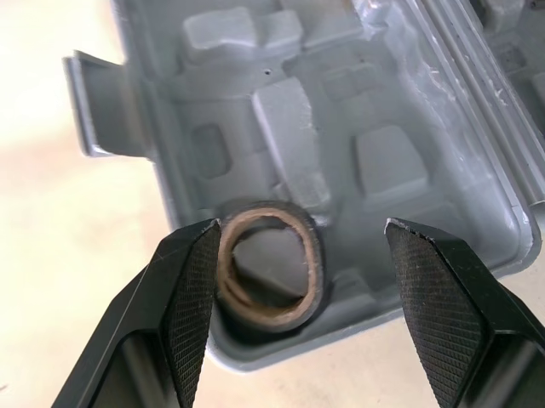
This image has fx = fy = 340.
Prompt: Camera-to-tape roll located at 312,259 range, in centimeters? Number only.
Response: 11.9

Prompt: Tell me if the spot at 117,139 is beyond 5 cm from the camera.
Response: yes

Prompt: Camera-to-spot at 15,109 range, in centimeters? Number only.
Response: 15.0

